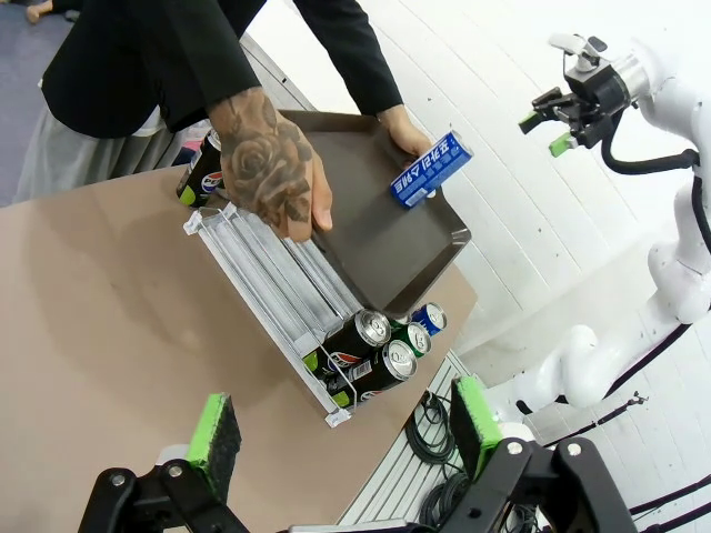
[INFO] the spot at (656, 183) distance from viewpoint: 1.5 m
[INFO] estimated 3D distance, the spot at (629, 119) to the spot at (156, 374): 2.0 m
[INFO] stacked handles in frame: no
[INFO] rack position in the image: (279, 289)
